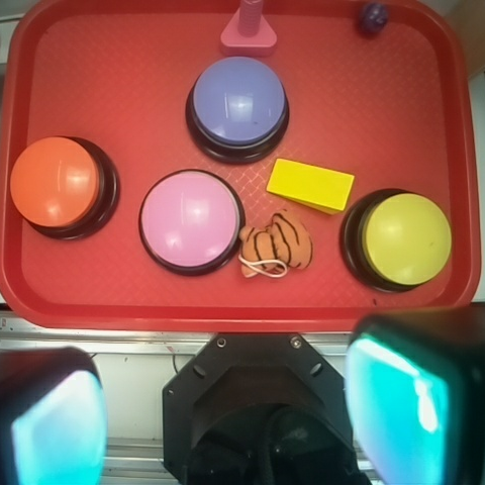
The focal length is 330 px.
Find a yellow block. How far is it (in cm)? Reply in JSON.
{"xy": [311, 186], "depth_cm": 27.9}
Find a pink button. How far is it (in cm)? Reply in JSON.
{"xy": [192, 218], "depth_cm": 26.1}
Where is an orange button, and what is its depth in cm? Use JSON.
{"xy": [57, 182], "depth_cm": 26.8}
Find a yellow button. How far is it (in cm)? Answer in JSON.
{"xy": [405, 238], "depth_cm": 25.9}
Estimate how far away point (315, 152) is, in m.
0.297
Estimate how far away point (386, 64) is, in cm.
30.5
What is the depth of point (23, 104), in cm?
30.1
